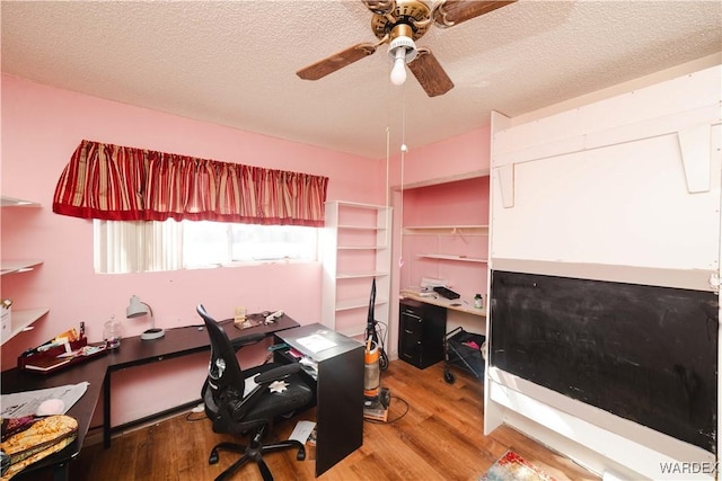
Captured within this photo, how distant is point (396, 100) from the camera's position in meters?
2.06

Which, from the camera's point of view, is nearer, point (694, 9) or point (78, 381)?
point (694, 9)

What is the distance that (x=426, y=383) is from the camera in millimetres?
2916

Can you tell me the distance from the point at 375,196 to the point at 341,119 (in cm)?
143

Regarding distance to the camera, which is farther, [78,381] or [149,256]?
[149,256]

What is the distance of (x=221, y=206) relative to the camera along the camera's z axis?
2.52m

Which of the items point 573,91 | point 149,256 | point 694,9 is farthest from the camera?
point 149,256

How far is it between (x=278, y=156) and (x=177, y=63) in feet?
4.15

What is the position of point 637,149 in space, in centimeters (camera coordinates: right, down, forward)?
(156, -51, 152)

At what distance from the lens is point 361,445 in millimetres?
2004

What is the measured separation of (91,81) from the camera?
1.84 metres

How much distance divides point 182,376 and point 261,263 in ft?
3.89

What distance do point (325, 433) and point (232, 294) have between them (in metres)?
1.51

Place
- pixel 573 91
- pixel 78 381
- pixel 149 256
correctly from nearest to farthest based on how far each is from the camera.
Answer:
pixel 78 381 → pixel 573 91 → pixel 149 256

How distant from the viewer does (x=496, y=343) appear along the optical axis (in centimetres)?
209

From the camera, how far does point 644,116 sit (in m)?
1.50

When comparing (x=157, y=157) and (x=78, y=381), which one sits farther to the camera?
(x=157, y=157)

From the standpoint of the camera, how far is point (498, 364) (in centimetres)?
209

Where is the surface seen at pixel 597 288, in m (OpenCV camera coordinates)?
(1.44, 0.30, 1.65)

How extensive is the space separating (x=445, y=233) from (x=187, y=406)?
3.34 m

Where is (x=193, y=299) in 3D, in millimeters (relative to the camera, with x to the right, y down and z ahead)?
(-1499, 525, 2418)

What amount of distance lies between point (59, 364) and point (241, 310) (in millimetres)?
1166

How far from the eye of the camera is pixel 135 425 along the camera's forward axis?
216 centimetres
